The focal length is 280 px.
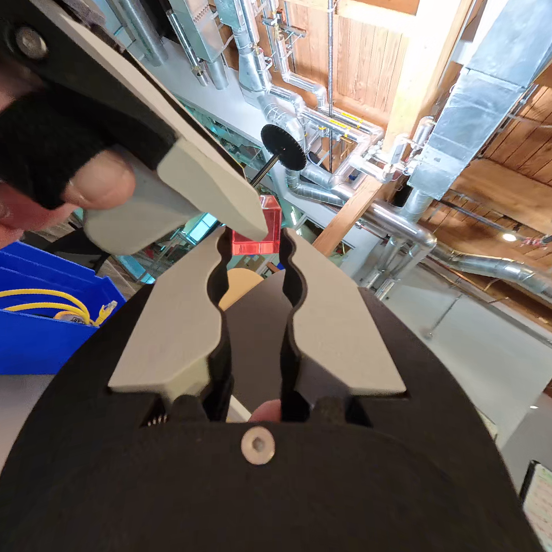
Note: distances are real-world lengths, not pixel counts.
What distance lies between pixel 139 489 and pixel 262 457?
0.81 inches

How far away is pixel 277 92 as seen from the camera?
9.773 feet

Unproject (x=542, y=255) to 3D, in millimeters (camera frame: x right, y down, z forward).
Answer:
(3135, -268, 3482)

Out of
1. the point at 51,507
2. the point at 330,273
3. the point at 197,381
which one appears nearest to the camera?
the point at 51,507

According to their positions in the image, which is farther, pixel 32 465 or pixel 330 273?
pixel 330 273

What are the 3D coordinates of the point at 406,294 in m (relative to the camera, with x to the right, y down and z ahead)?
(2.014, 0.257, 4.466)

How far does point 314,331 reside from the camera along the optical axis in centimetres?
7.9

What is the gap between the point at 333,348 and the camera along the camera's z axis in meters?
0.07

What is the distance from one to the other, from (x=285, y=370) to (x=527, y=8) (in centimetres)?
184.1

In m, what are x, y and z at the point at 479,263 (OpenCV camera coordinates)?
(2.154, -0.149, 3.104)

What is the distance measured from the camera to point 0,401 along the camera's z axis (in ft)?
1.05

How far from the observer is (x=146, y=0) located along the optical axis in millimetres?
3587

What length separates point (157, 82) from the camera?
113 millimetres

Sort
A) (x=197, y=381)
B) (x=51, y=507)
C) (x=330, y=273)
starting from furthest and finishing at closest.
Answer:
(x=330, y=273) > (x=197, y=381) > (x=51, y=507)

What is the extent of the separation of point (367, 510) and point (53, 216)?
15.4 cm

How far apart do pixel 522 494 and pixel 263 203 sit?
1704 millimetres

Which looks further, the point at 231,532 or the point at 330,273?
the point at 330,273

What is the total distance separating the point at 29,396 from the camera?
0.35 m

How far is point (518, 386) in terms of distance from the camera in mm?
3984

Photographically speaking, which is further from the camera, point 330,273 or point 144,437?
point 330,273

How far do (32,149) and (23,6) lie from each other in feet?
0.10

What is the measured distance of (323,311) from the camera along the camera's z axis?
0.09 m
